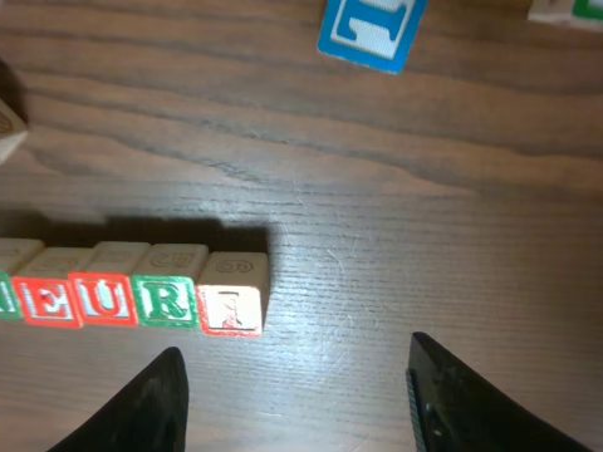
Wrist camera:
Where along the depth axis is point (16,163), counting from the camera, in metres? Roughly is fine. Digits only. 0.19
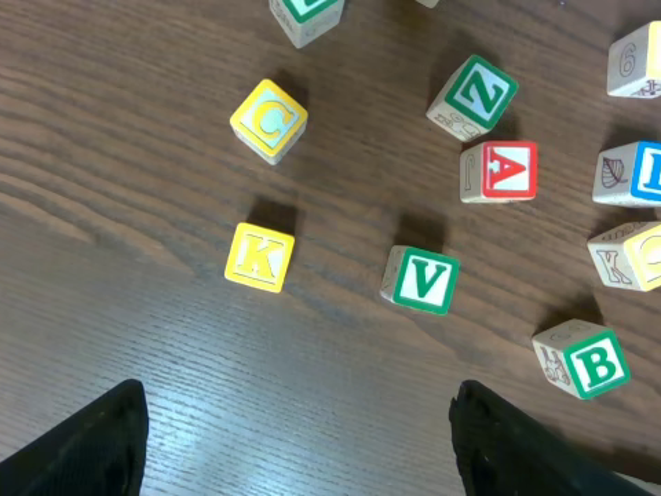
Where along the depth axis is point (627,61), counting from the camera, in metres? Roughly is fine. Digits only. 0.26
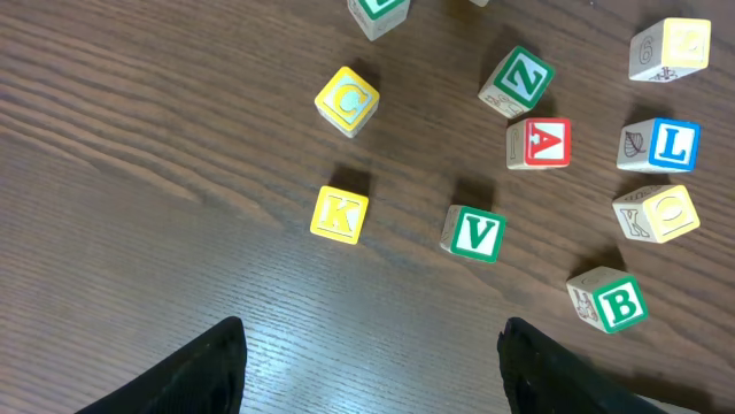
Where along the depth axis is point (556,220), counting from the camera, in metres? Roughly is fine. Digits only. 0.26
